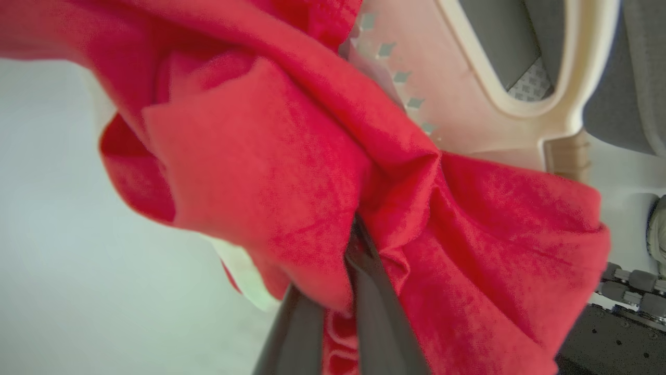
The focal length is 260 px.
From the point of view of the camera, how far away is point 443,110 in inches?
4.00

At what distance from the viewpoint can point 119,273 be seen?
0.216 metres

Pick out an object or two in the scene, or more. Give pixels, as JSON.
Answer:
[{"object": "bright red soft fabric garment", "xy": [260, 183]}]

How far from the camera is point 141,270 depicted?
22.1cm

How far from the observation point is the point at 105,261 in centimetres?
21.3

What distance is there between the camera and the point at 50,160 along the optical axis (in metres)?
0.191

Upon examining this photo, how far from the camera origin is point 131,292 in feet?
0.722

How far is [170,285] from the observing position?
22.7 centimetres
